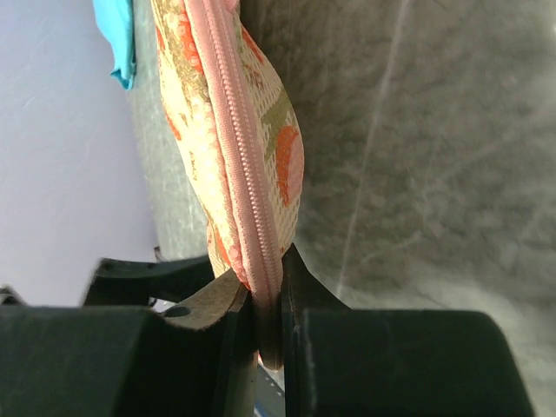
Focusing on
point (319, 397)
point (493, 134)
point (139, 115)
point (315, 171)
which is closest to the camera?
point (319, 397)

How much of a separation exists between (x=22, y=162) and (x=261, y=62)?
707 mm

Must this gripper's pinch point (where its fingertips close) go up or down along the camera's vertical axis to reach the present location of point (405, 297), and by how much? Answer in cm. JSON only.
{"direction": "down", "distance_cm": 2.5}

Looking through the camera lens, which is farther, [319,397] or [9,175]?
[9,175]

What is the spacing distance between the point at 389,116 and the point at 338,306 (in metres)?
0.10

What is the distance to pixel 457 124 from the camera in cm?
12.3

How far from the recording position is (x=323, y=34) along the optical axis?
0.17 m

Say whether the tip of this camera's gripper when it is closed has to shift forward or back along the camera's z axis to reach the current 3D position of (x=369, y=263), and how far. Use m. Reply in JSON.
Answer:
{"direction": "forward", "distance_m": 0.031}

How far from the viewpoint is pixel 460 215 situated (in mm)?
130

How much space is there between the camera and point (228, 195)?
0.10 metres

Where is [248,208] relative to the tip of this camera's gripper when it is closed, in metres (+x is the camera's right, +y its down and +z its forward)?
(-0.005, -0.018, -0.053)

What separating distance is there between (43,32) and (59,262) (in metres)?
0.45

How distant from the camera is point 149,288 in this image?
0.893 feet

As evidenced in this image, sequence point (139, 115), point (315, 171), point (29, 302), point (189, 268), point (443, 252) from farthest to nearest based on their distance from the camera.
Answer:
1. point (29, 302)
2. point (139, 115)
3. point (189, 268)
4. point (315, 171)
5. point (443, 252)

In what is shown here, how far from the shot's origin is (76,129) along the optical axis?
26.76 inches

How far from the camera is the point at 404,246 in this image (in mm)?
157

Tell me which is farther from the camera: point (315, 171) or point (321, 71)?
point (315, 171)

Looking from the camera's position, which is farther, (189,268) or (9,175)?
(9,175)

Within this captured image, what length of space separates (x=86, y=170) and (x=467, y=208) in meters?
0.75

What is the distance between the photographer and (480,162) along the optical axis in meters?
0.12

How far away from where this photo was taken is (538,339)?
116 millimetres

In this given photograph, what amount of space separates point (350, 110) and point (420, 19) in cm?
5.0

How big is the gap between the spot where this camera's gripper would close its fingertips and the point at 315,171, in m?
0.07

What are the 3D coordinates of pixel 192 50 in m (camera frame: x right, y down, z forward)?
(-0.026, -0.044, 0.097)

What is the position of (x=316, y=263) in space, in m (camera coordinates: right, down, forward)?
(0.021, 0.037, 0.224)

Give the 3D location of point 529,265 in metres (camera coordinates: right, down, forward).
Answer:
(0.082, 0.020, 0.113)

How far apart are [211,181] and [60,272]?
76.3cm
